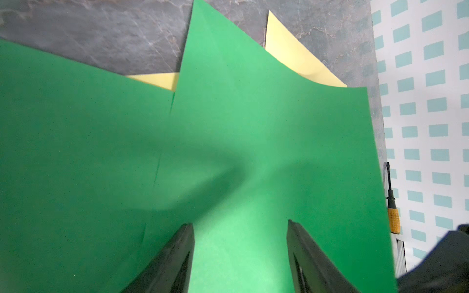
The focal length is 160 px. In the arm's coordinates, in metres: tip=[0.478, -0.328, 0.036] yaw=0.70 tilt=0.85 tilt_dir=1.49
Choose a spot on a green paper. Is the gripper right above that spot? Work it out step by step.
Green paper: at (271, 134)
Going straight down, the gripper lands at: (219, 225)
Offset right in the picture ≈ 0.048 m
Offset up in the picture ≈ 0.060 m
Picture right, in the arm's axes = (cos(yaw), sin(yaw)) = (cos(0.70), sin(0.70)) = (0.765, 0.644)
Picture up, in the arm's axes = (-sin(yaw), cos(yaw)) = (-0.644, 0.765)
Move = offset right * picture right + offset up * picture up = 0.048 * (0.765, 0.644) + 0.060 * (-0.644, 0.765) = (-0.002, 0.077) m
Target = tip + move = (0.478, -0.328) + (-0.002, 0.077) = (0.476, -0.251) m
Distance to move = sqrt((-0.002)^2 + 0.077^2) = 0.077 m
Lined up (within 0.02 m)? 0.077 >= 0.02, so no
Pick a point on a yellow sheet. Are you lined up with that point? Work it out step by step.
Yellow sheet: at (284, 47)
Going straight down, the gripper lands at: (219, 225)
Offset right in the picture ≈ 0.070 m
Offset up in the picture ≈ 0.145 m
Picture right, in the arm's axes = (cos(yaw), sin(yaw)) = (cos(0.70), sin(0.70)) = (0.765, 0.644)
Picture up, in the arm's axes = (-sin(yaw), cos(yaw)) = (-0.644, 0.765)
Move = offset right * picture right + offset up * picture up = 0.070 * (0.765, 0.644) + 0.145 * (-0.644, 0.765) = (-0.040, 0.156) m
Target = tip + move = (0.478, -0.328) + (-0.040, 0.156) = (0.438, -0.172) m
Distance to move = sqrt((-0.040)^2 + 0.156^2) = 0.161 m
Lined up (within 0.02 m)? 0.161 >= 0.02, so no
